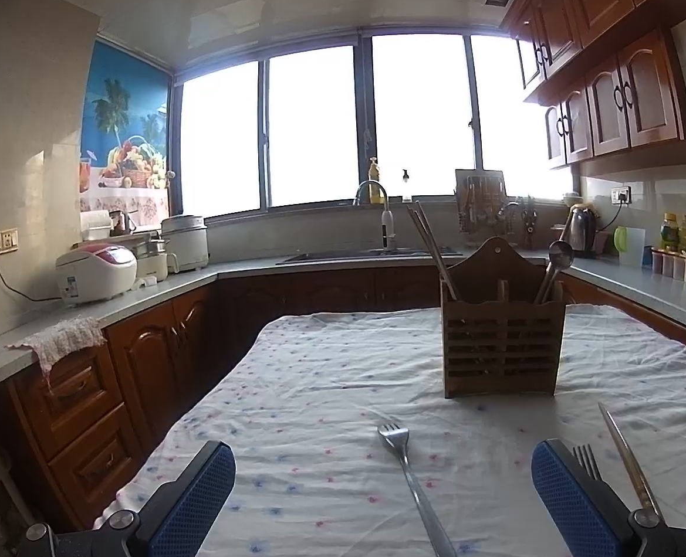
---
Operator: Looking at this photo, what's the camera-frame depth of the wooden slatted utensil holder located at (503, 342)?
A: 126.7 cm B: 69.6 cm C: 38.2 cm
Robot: C
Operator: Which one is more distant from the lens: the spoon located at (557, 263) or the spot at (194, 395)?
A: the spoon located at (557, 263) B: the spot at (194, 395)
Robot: B
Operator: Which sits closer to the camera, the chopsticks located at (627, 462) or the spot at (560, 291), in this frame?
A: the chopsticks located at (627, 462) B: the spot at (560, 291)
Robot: A
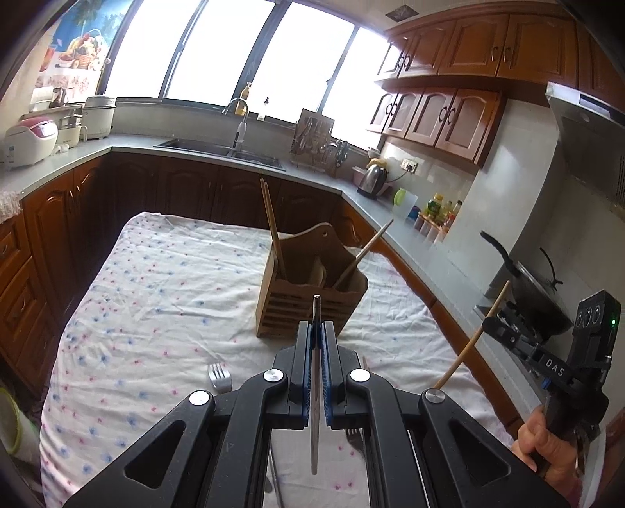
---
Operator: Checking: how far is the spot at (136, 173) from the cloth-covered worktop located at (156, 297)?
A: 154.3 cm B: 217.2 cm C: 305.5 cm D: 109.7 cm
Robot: D
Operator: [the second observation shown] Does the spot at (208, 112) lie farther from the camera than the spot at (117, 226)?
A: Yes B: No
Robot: A
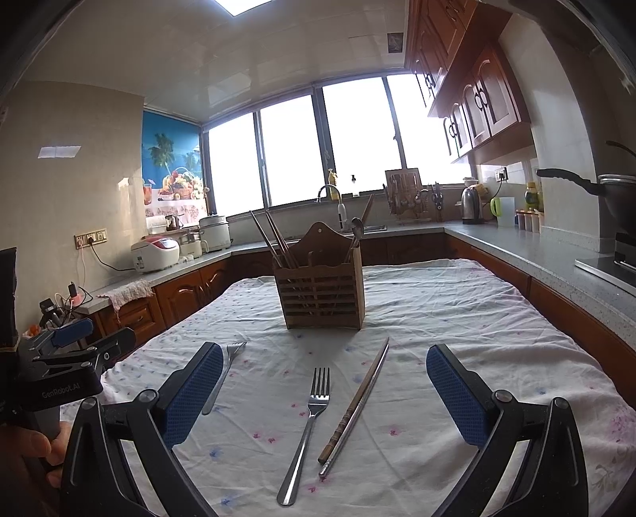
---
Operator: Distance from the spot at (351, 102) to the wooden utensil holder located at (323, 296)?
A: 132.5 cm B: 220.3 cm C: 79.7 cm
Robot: B
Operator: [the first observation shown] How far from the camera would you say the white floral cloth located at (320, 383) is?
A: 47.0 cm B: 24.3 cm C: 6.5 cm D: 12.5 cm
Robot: A
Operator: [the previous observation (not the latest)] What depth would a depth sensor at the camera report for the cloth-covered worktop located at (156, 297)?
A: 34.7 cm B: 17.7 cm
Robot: A
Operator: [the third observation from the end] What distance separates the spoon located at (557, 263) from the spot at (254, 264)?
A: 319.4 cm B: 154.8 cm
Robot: B
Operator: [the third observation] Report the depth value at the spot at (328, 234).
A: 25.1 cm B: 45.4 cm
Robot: B
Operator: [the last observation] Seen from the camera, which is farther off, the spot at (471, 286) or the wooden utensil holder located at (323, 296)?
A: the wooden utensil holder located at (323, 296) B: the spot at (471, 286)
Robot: B
